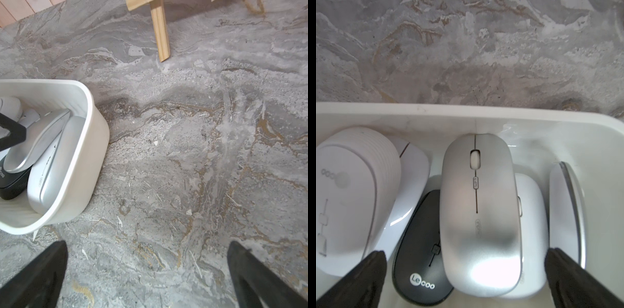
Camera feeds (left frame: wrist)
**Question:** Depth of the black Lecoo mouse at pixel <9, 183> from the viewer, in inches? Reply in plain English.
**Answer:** The camera sees the black Lecoo mouse at pixel <9, 183> at a depth of 9.0 inches.

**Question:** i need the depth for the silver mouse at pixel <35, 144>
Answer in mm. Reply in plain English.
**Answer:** The distance between the lens and the silver mouse at pixel <35, 144> is 206 millimetres.

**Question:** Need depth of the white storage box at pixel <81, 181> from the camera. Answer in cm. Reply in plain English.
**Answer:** Relative to the camera, the white storage box at pixel <81, 181> sits at a depth of 18.7 centimetres.

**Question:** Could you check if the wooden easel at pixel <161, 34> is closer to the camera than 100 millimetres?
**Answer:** no

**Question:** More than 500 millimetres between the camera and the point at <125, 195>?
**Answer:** no

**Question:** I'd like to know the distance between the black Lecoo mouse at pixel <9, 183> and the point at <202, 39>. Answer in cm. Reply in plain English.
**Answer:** The point at <202, 39> lies at a distance from the black Lecoo mouse at pixel <9, 183> of about 33.5 centimetres.

